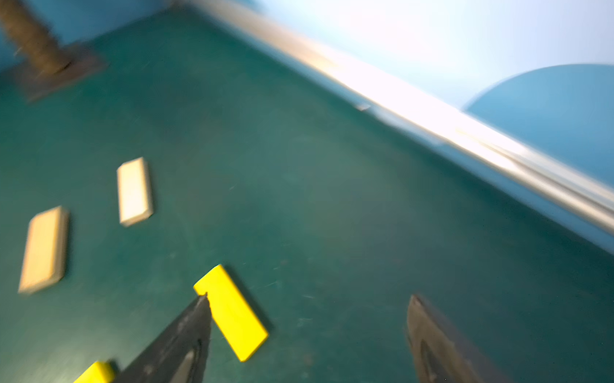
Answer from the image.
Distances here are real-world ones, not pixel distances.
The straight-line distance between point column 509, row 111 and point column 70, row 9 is 85cm.
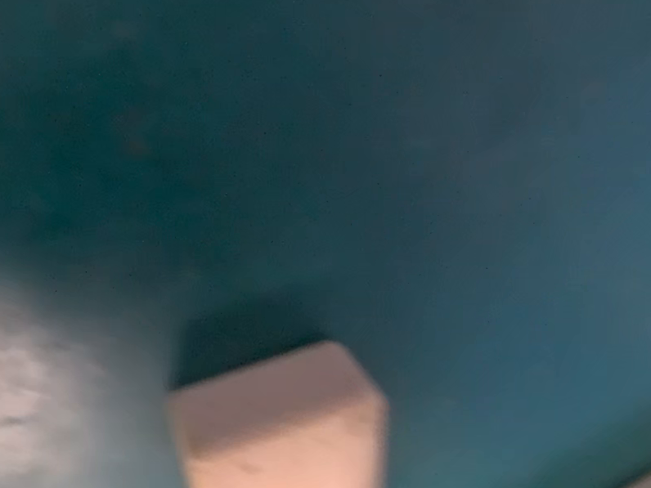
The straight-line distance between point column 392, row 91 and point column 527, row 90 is 2cm.
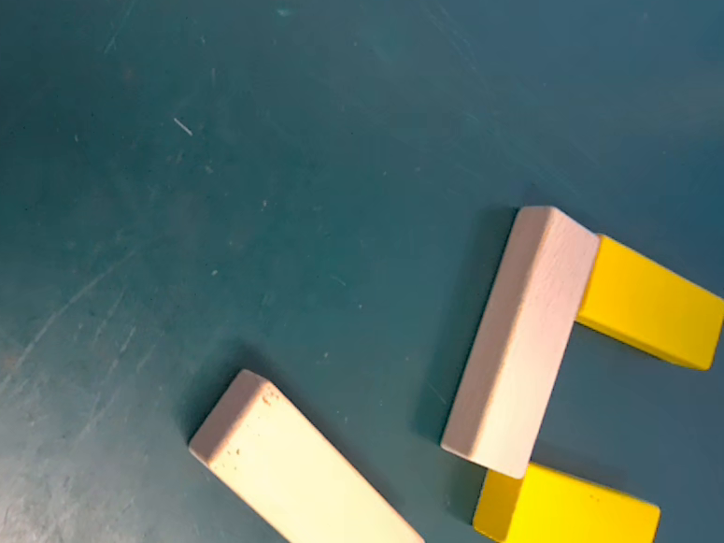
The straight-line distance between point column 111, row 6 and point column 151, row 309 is 8cm.
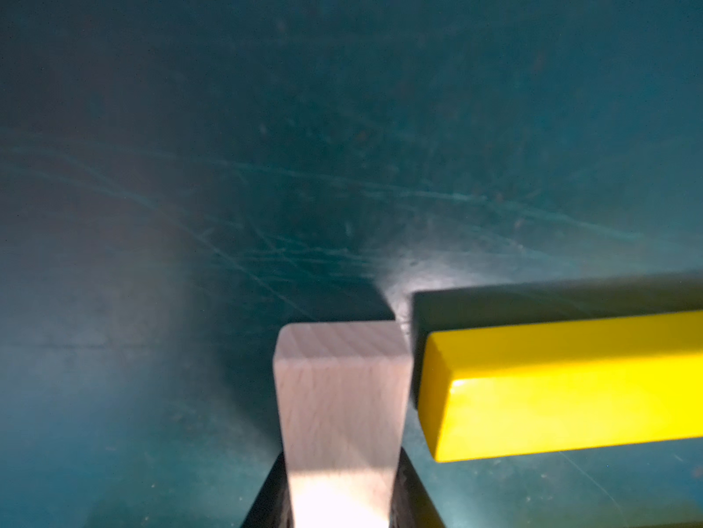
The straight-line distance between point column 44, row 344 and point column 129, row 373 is 2cm.
